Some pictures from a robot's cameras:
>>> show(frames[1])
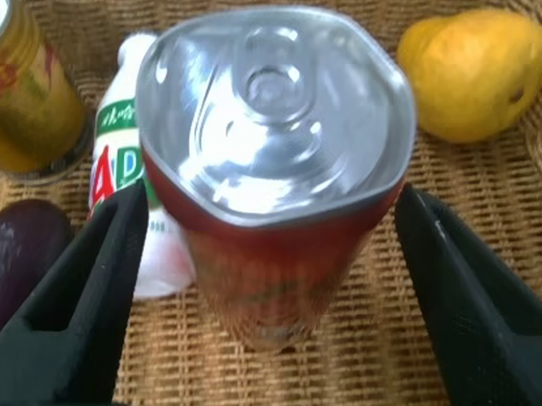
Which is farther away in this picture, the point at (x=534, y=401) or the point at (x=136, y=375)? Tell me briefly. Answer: My answer is the point at (x=136, y=375).
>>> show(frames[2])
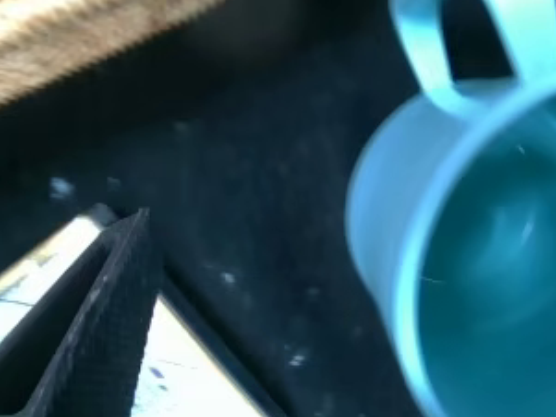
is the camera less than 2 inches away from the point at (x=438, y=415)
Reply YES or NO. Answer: NO
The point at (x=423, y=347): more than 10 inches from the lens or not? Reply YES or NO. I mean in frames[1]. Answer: NO
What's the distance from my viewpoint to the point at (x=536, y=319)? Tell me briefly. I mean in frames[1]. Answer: 3.4 inches or so.
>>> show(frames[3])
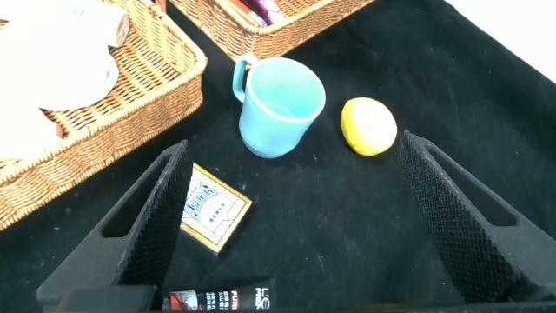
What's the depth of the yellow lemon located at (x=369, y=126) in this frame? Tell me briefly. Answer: Its depth is about 13.6 inches.
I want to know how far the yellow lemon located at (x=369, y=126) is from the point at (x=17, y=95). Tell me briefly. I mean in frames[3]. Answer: Best guess: 14.6 inches.
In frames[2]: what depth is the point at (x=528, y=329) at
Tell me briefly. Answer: It's roughly 6.3 inches from the lens.
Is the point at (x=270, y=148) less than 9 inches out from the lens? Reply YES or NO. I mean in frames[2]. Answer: YES
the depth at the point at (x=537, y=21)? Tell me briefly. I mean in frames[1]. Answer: That's 9.6 inches.
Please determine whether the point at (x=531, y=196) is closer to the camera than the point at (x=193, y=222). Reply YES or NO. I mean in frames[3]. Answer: NO
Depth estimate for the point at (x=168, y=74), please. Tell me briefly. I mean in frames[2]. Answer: I'd estimate 7.0 inches.
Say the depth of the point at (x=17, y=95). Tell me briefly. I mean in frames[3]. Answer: About 10.4 inches.
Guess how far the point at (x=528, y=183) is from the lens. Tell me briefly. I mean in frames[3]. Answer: It's 16.6 inches away.
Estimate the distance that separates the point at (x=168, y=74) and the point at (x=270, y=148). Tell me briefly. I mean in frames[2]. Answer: Straight line: 1.4 inches.
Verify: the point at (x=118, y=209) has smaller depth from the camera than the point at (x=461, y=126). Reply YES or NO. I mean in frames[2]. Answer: NO
